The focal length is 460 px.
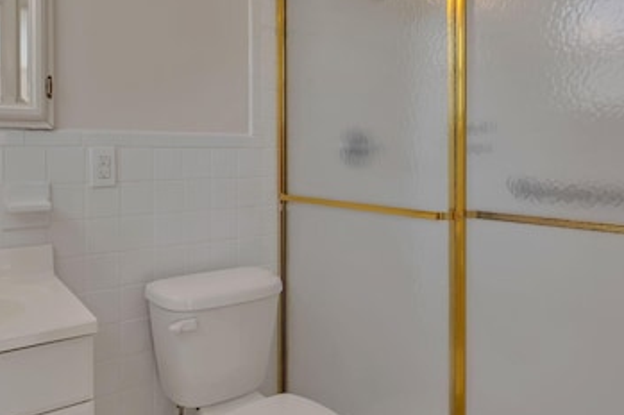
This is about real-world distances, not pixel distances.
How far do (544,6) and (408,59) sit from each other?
342 millimetres

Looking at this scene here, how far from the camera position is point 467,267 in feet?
4.26

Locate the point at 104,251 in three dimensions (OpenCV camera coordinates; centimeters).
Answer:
(-63, 13, 132)

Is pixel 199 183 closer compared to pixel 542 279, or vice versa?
pixel 542 279

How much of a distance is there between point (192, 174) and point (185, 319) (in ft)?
1.58

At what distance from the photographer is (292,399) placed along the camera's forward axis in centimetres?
138

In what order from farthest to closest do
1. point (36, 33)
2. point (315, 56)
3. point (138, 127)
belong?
point (315, 56)
point (138, 127)
point (36, 33)

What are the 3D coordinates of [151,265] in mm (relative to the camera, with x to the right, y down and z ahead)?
(-520, 184, 1420)

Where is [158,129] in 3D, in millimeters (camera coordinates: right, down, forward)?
(-502, -252, 1421)

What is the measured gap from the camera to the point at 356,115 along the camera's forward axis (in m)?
1.52

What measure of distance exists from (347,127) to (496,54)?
489 millimetres

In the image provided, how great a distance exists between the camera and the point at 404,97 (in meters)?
1.38

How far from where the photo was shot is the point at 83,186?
1.26 metres

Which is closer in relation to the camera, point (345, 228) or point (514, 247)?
point (514, 247)

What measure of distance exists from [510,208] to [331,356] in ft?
2.62

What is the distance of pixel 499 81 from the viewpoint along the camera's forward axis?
1199 millimetres

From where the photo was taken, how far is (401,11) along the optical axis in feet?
4.49

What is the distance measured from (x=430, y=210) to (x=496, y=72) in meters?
0.38

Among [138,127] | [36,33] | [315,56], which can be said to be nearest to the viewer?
[36,33]

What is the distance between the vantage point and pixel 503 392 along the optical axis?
126 cm

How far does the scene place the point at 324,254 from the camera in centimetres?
166

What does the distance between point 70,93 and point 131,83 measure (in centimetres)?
19

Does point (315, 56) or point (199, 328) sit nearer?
point (199, 328)
